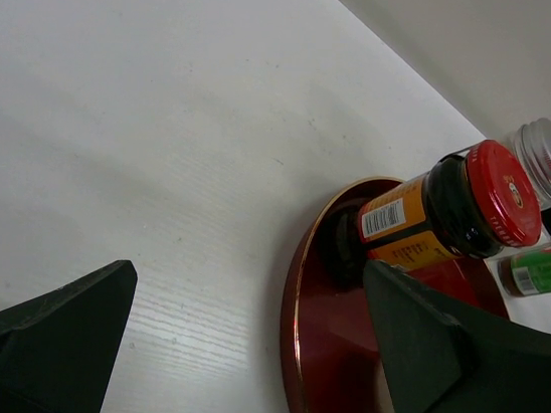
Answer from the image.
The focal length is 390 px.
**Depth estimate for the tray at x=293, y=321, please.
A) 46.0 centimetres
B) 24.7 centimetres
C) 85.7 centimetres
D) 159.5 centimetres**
B

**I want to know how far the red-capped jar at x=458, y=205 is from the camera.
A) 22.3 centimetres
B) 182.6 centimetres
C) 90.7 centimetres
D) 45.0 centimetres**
A

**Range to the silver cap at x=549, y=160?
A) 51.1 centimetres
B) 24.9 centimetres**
B

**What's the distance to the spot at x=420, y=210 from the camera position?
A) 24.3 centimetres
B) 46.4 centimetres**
A

